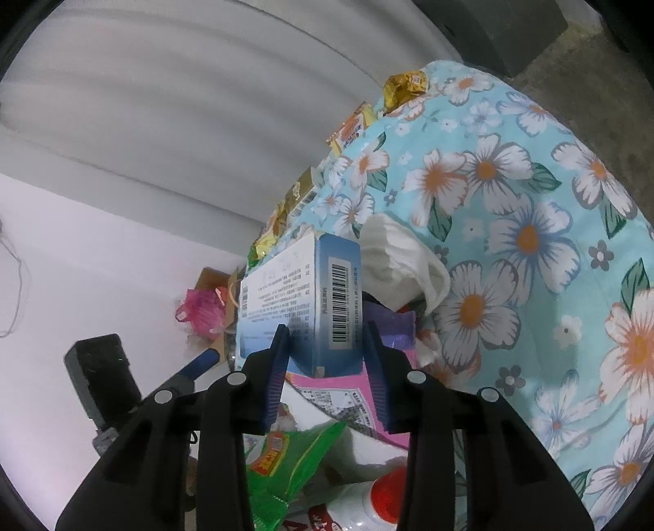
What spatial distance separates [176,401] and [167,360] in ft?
5.030

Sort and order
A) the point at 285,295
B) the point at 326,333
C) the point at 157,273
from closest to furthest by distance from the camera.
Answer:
the point at 326,333 → the point at 285,295 → the point at 157,273

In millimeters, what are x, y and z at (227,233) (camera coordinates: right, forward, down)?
(-483, 1173, -182)

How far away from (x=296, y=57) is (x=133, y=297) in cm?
151.0

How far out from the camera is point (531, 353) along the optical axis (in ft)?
0.320

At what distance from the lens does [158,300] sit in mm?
1296

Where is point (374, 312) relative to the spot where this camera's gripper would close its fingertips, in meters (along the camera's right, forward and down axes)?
(0.027, 0.008, -0.013)

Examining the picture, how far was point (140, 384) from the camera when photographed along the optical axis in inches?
41.28

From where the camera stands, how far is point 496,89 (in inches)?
5.71

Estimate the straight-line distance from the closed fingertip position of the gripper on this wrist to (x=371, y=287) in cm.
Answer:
5.6

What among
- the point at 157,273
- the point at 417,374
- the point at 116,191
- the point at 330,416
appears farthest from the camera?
the point at 157,273

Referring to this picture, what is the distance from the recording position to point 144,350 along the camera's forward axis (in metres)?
1.147

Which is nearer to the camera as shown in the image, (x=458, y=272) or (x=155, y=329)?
(x=458, y=272)

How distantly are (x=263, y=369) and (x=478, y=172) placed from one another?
187mm

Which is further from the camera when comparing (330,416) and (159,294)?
(159,294)

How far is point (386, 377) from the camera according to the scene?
7.9cm

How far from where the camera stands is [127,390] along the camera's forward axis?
0.180 meters

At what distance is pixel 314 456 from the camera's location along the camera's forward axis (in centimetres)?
12.6

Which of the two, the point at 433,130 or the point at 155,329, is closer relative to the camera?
the point at 433,130

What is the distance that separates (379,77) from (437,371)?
0.998 meters

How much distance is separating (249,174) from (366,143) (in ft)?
2.969

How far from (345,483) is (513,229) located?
0.235 m

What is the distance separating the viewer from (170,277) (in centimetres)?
118.0

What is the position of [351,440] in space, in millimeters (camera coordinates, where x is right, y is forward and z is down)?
(20, 155, 126)

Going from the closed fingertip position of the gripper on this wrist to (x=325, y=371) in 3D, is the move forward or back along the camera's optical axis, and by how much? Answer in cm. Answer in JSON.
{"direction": "back", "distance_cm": 2.4}

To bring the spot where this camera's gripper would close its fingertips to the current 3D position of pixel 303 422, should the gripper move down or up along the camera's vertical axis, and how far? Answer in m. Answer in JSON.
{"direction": "down", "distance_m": 0.102}

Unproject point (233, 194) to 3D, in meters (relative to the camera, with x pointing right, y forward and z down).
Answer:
(-0.435, 1.111, -0.361)
